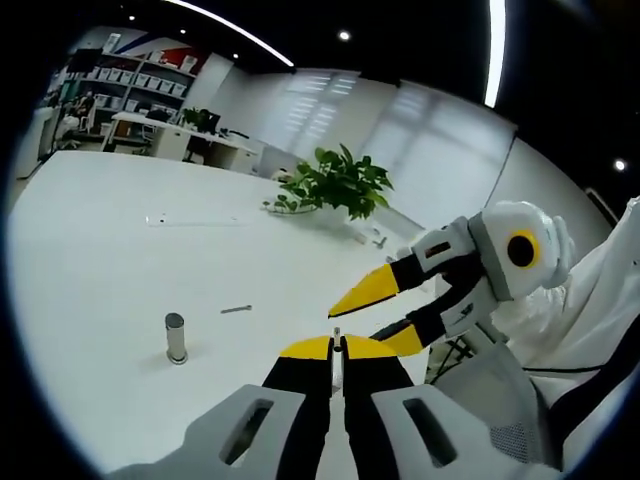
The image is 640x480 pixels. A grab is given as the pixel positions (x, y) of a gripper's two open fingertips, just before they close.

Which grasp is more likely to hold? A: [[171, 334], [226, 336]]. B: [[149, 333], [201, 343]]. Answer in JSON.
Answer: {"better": "B", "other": "finger_hits_object"}

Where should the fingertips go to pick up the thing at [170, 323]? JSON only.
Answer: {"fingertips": [[156, 336], [194, 340]]}

